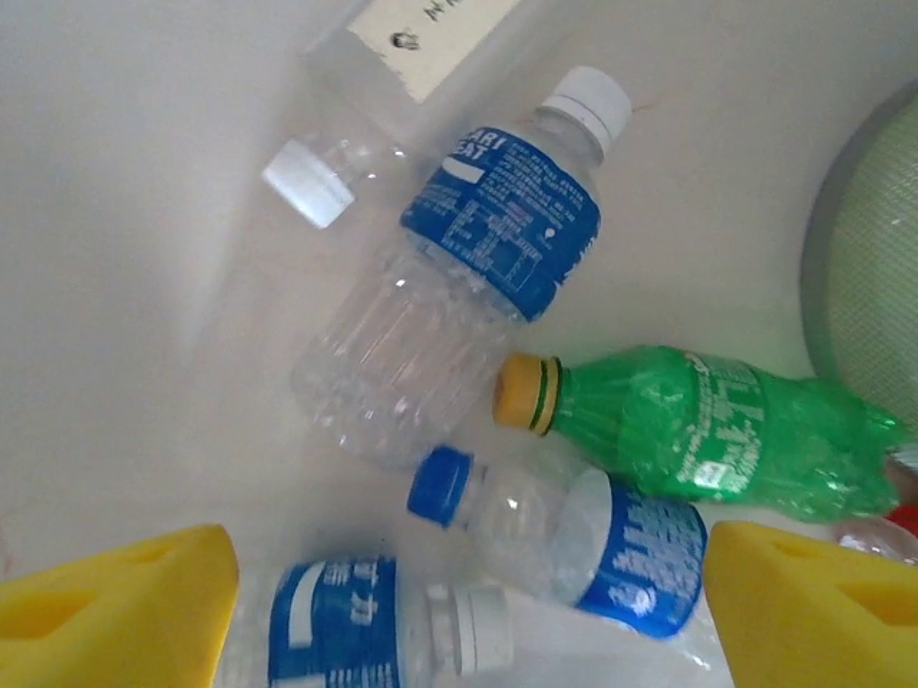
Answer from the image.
If this image loads line by line from the bottom up, which of the green yellow-capped bottle at column 703, row 430 or the white-capped blue-label bottle at column 357, row 631 appears on screen first? -> The white-capped blue-label bottle.
Were this image turned on its side clockwise, would the white-capped blue-label bottle at column 357, row 631 be shown above or below the blue-capped bottle at column 573, row 531? -> Above.
If a bug swapped left and right in a detector, which object would it wrongly call the left one, the white-capped blue-label bottle at column 357, row 631 or the green yellow-capped bottle at column 703, row 430? -> The green yellow-capped bottle.
Is the list [the larger blue-label bottle at column 459, row 287, the green yellow-capped bottle at column 703, row 430] already sorted by image x from smallest to largest, with x growing rightward? -> Yes.
Sweeping upward from the bottom border of the picture, would the green yellow-capped bottle at column 703, row 430 be reached after the white-capped blue-label bottle at column 357, row 631? -> Yes.
